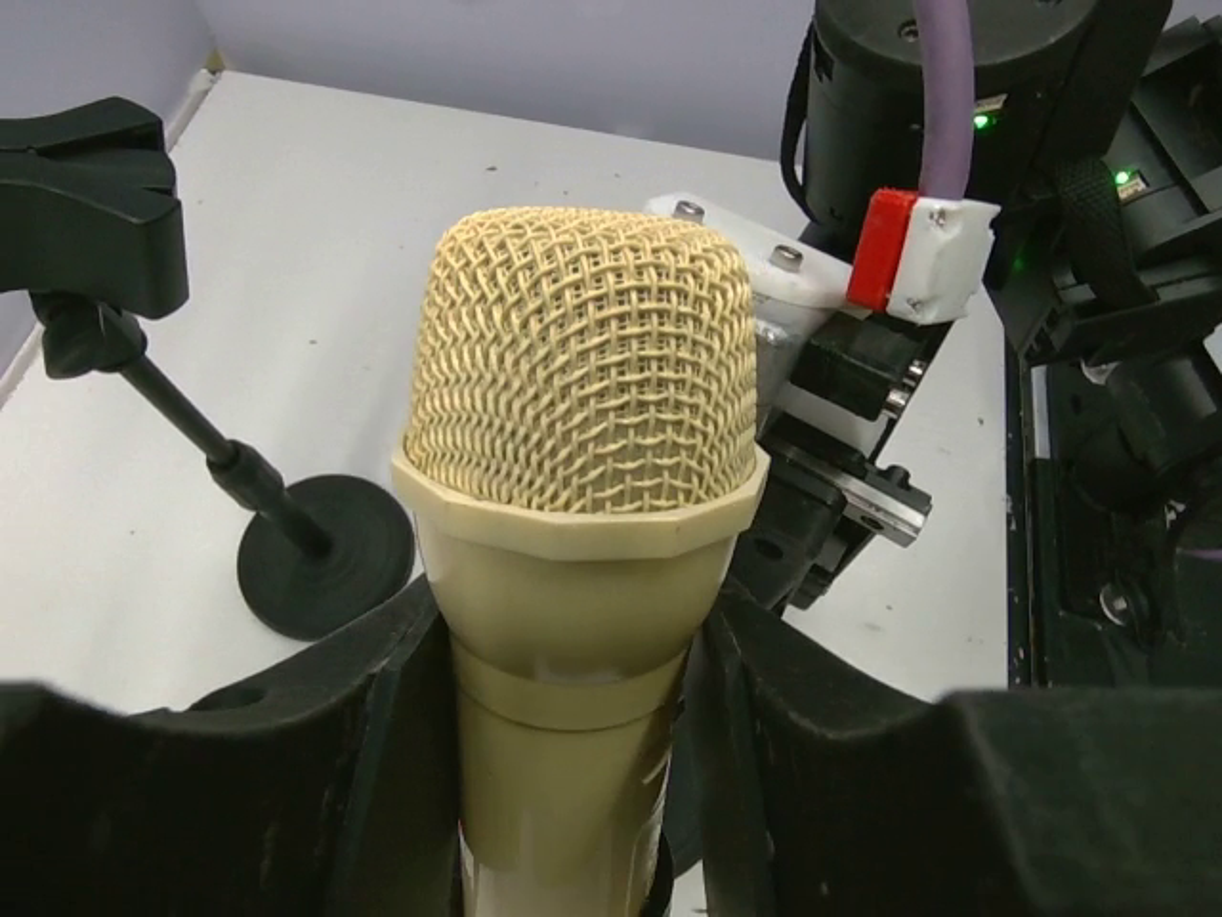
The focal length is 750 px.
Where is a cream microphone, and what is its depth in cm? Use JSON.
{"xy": [583, 469], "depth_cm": 8.7}
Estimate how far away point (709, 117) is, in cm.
66.6
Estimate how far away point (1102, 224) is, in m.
0.195
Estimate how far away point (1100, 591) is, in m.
0.478
